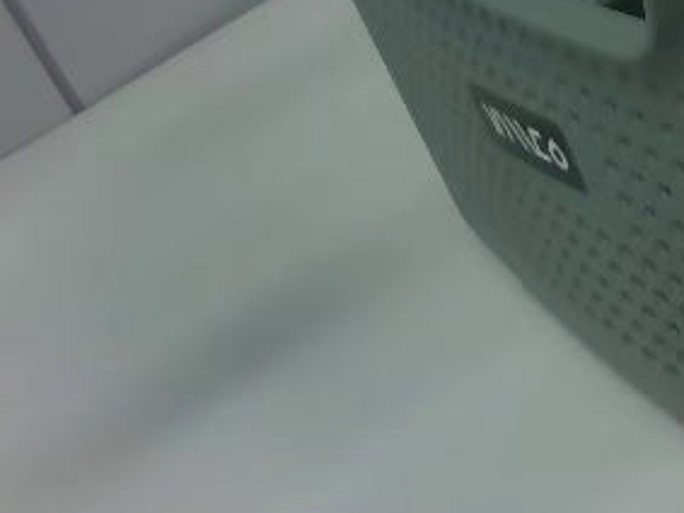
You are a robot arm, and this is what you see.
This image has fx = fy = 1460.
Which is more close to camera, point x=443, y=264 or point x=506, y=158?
point x=506, y=158
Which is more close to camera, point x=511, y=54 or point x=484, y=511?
point x=511, y=54
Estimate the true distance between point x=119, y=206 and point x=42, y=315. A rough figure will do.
8 cm
